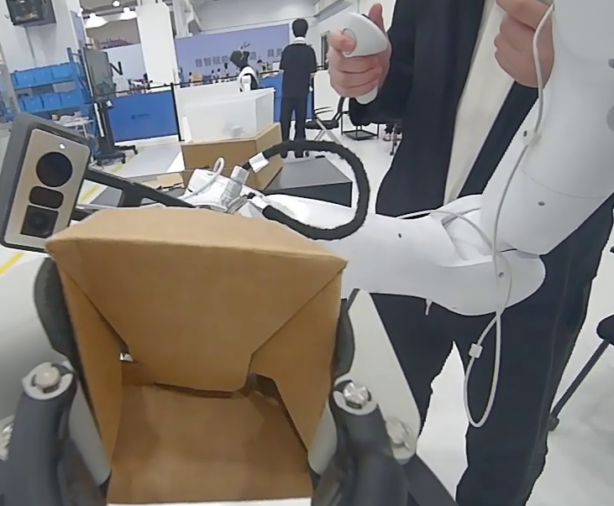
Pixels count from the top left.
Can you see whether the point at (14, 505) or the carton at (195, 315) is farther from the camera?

The carton at (195, 315)

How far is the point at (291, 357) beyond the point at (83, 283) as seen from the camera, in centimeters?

Roughly 2.8 cm

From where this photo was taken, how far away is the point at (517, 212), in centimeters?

Roughly 41.4 cm

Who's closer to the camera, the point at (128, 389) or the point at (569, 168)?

The point at (128, 389)

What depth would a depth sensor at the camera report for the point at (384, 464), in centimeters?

Roughly 7.8 cm

